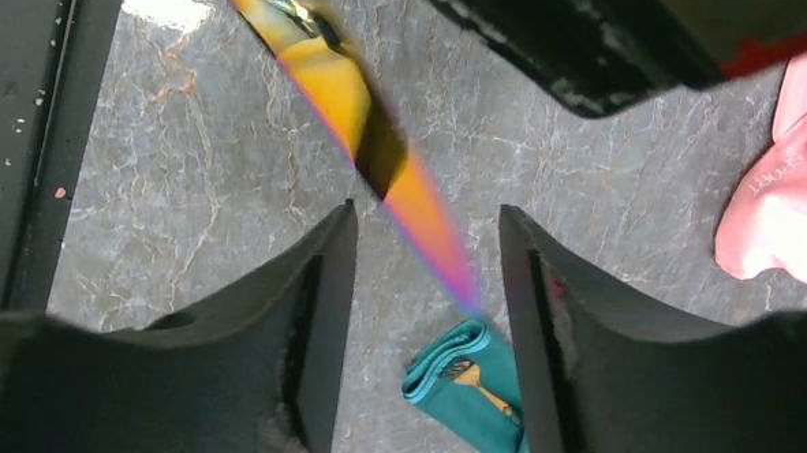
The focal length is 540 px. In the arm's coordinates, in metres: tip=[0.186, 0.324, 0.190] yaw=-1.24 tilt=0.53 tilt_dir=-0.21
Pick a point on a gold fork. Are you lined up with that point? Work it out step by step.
Gold fork: pixel (466, 373)
Going straight down, the gripper lands at: (338, 64)
Offset right in the picture ≈ 0.080 m
Offset up in the picture ≈ -0.257 m
Picture right, in the arm's axes = (cos(yaw), sin(yaw)) = (cos(-1.24), sin(-1.24)) = (0.325, -0.946)
Picture up, in the arm's axes = (-sin(yaw), cos(yaw)) = (0.946, 0.325)
Move = offset right × picture right + offset up × picture up = 0.080 × (0.325, -0.946) + (-0.257) × (0.946, 0.325) = (-0.217, -0.159) m
Goal = tip + move = (0.186, 0.324) + (-0.217, -0.159) = (-0.031, 0.165) m
Length of the move = √((-0.217)² + (-0.159)²) = 0.269 m
Lined up (within 0.02 m)? 0.269 ≥ 0.02, so no
